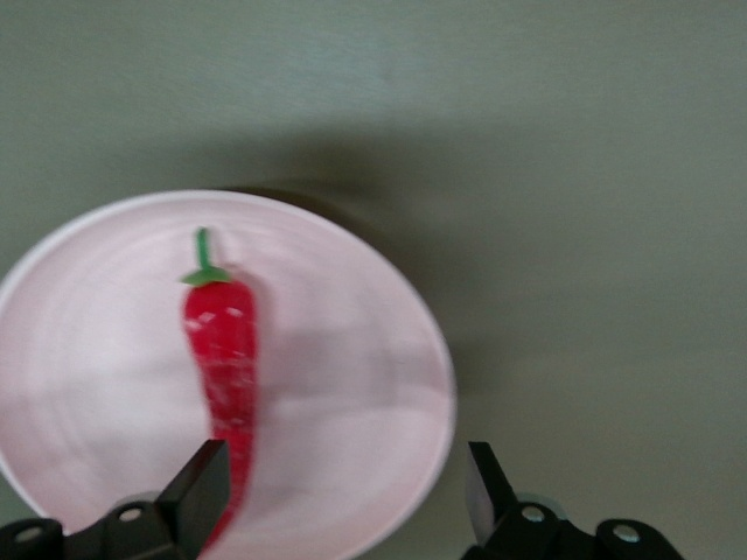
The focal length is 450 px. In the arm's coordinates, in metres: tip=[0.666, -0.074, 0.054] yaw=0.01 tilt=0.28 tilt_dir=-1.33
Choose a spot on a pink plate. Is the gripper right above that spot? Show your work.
Pink plate: pixel (374, 349)
Going straight down, the gripper lands at: (347, 381)
Gap right in the image ~ 0.012 m
Gap up in the image ~ 0.018 m
Image right, in the arm's axes = (cos(yaw), sin(yaw)) = (cos(0.01), sin(0.01)) = (1.000, 0.010)
Image up, in the arm's axes = (-sin(yaw), cos(yaw)) = (-0.010, 1.000)
Move = gap right * image right + gap up * image up = 0.012 * (1.000, 0.010) + 0.018 * (-0.010, 1.000) = (0.012, 0.018) m
Target = tip + move = (0.666, -0.074) + (0.012, 0.018) = (0.678, -0.056) m
Length of the move = sqrt(0.012**2 + 0.018**2) = 0.022 m
Lined up (within 0.02 m)? 0.022 >= 0.02, so no
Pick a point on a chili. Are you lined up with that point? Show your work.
Chili: pixel (222, 372)
Going straight down, the gripper lands at: (347, 381)
Gap right in the image ~ -0.053 m
Gap up in the image ~ 0.016 m
Image right, in the arm's axes = (cos(yaw), sin(yaw)) = (cos(0.01), sin(0.01)) = (1.000, 0.010)
Image up, in the arm's axes = (-sin(yaw), cos(yaw)) = (-0.010, 1.000)
Move = gap right * image right + gap up * image up = -0.053 * (1.000, 0.010) + 0.016 * (-0.010, 1.000) = (-0.053, 0.015) m
Target = tip + move = (0.666, -0.074) + (-0.053, 0.015) = (0.613, -0.059) m
Length of the move = sqrt((-0.053)**2 + 0.015**2) = 0.055 m
Lined up (within 0.02 m)? 0.055 >= 0.02, so no
